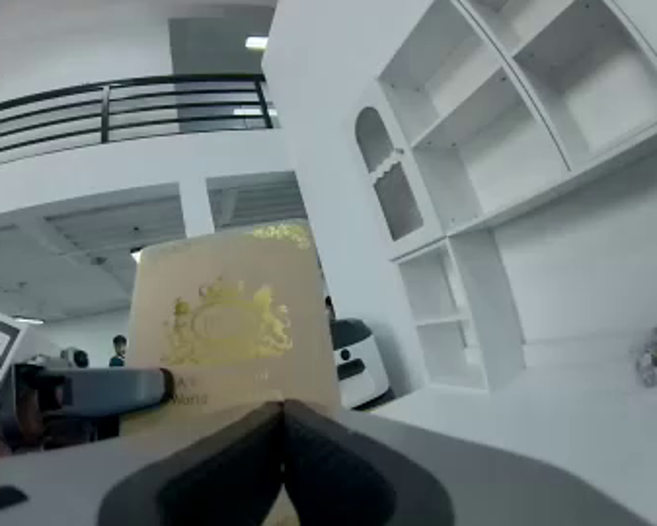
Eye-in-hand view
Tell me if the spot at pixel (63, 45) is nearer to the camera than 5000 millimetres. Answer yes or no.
Yes
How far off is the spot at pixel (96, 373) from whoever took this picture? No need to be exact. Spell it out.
One hundred fifty-six millimetres
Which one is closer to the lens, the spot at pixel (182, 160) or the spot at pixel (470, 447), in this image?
The spot at pixel (470, 447)
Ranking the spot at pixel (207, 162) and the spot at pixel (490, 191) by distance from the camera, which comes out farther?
The spot at pixel (207, 162)
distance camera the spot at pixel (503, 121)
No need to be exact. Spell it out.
Eight hundred fifty-three millimetres
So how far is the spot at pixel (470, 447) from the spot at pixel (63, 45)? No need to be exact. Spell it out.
Four thousand four hundred twenty millimetres
